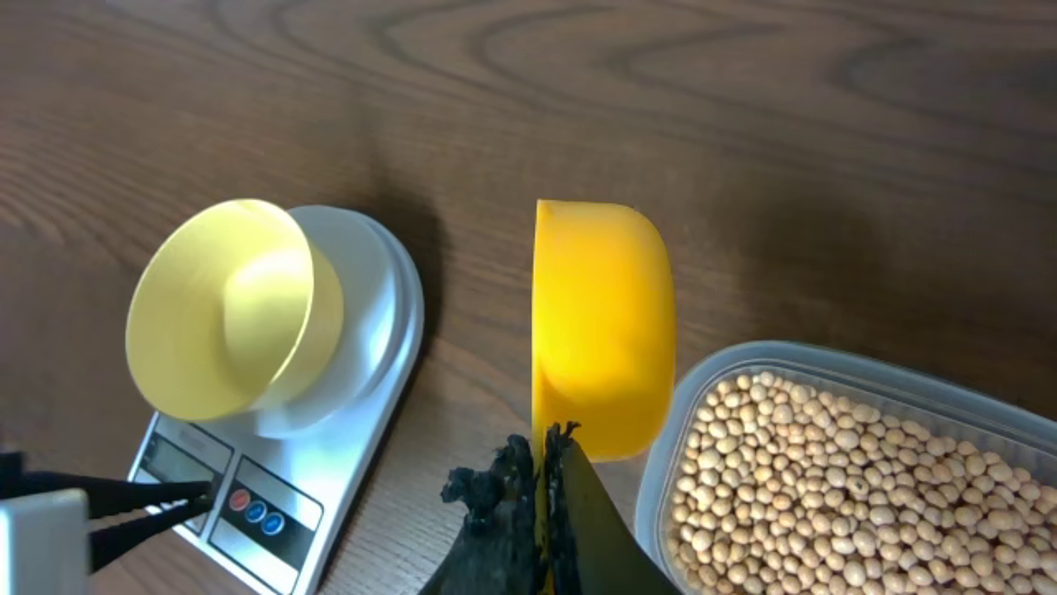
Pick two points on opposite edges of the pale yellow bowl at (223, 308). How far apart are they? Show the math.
Physical span ≈ 11.6 cm
Edges: (126, 333), (337, 282)
Apparent span = √((337 − 126)² + (333 − 282)²) = 217 px
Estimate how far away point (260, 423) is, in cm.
30.5
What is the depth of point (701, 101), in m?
0.33
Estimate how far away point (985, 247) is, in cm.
26.2
